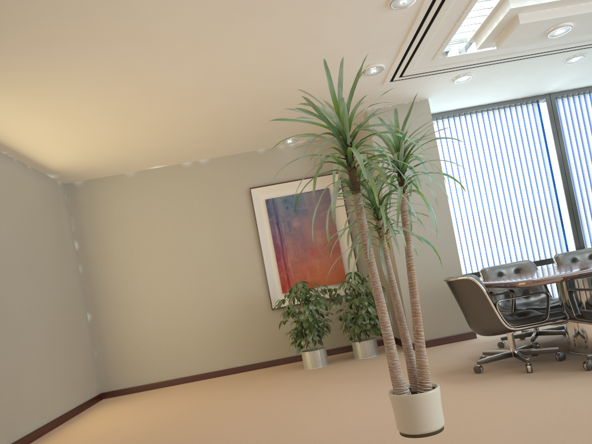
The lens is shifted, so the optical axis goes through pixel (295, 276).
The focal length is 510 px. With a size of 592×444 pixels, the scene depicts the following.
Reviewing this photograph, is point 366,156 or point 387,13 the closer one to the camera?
point 387,13

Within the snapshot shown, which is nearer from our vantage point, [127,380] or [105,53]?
[105,53]

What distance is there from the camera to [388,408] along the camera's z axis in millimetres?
3811

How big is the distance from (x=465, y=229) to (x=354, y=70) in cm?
304

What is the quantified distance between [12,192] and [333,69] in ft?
12.1

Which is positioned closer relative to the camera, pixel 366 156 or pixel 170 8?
pixel 170 8

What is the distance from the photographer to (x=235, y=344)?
713cm

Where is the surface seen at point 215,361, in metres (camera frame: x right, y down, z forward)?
(-1.13, 1.18, 7.11)

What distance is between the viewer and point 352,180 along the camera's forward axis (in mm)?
2507

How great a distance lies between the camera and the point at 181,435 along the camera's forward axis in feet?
13.7

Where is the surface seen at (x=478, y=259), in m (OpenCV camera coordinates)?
(2.55, -0.24, 7.11)

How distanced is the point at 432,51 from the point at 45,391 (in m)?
5.33

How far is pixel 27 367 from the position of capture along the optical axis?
5215 mm

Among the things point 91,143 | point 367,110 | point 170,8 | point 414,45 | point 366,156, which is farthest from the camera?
point 366,156

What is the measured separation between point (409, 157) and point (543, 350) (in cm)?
275

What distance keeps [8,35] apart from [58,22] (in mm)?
366

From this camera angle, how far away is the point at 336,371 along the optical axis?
580 cm

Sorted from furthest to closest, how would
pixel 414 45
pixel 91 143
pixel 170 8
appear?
pixel 91 143, pixel 414 45, pixel 170 8

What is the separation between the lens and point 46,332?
5.77 m

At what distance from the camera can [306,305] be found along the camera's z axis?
6.16m

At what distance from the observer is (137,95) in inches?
187

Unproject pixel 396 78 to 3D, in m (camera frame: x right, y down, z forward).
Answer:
(1.08, -2.12, 5.48)

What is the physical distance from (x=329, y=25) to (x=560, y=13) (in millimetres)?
1990
